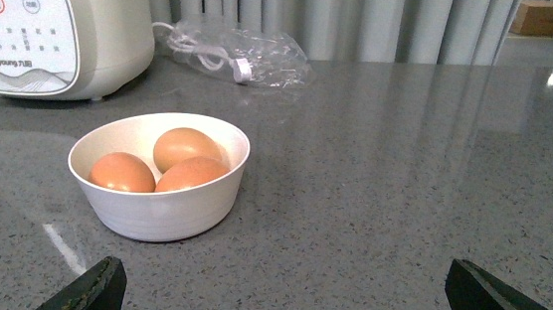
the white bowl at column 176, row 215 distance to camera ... 23.3 cm.
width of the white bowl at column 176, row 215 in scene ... 10.3 cm.
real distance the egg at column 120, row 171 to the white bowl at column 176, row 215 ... 4.9 cm.
